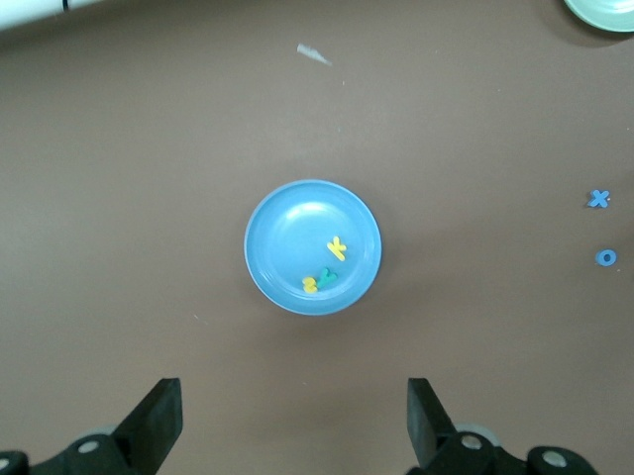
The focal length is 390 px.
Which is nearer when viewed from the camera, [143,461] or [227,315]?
[143,461]

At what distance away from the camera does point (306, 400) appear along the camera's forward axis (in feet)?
2.004

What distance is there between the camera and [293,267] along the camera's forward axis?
1.894 feet

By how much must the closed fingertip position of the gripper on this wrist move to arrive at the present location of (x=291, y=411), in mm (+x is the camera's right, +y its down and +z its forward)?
(-35, 210, 450)

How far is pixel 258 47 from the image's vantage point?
21.54 inches

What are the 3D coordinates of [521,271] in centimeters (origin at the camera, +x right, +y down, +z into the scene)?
(30.3, 4.5, 57.3)

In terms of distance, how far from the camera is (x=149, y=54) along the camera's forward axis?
0.552 m

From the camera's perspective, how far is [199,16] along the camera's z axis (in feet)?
1.783

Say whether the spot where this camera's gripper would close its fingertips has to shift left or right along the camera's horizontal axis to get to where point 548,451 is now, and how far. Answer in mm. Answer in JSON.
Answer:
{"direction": "right", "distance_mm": 69}

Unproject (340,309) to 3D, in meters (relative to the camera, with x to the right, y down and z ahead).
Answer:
(0.030, 0.099, 0.563)

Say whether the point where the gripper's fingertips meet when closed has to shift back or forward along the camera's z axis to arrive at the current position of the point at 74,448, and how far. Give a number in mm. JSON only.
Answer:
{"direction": "back", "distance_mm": 62}

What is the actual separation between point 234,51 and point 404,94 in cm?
25.2

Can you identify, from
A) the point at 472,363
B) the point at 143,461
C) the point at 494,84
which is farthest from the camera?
the point at 472,363

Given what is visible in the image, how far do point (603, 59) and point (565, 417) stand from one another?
1.758 ft

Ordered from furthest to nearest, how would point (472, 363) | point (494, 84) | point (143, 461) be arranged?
point (472, 363) > point (494, 84) > point (143, 461)

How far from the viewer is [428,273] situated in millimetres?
578

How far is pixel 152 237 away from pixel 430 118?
0.451 m

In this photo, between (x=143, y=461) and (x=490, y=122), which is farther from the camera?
(x=490, y=122)

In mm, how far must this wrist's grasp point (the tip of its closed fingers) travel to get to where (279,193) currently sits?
410

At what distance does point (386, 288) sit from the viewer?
583 mm

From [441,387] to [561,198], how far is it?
33.7 cm

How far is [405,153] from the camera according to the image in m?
0.558

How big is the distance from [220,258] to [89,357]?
274mm

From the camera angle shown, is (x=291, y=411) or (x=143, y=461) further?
(x=291, y=411)

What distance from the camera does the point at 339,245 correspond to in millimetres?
570

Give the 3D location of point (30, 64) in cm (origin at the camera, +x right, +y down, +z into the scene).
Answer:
(-42.5, -26.0, 56.0)

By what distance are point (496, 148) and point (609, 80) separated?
179 millimetres
